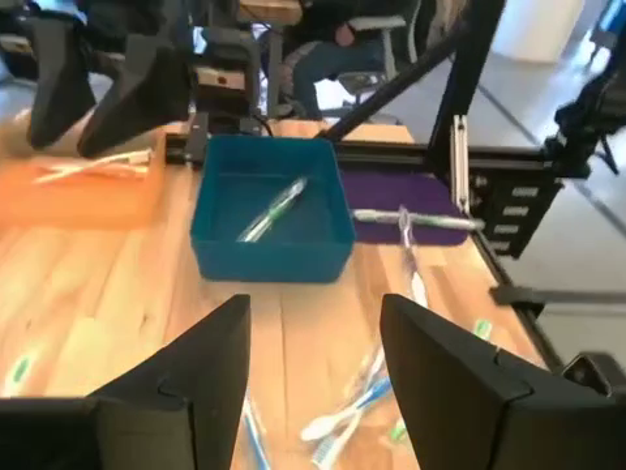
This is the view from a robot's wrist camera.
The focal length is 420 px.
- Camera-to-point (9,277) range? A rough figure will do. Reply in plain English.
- From the viewpoint of this photo, point (9,277) is 46 cm away.
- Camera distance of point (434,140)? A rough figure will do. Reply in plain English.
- Point (434,140) has a depth from the camera of 71 cm.
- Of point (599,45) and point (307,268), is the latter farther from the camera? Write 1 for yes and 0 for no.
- 0
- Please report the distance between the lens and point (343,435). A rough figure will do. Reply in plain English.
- Point (343,435) has a depth from the camera of 37 cm.
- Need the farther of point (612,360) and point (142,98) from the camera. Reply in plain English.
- Of point (612,360) and point (142,98), the more remote from the camera is point (612,360).
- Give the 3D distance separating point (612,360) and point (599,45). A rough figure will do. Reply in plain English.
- In the real scene, point (612,360) and point (599,45) are separated by 482 cm, point to point.
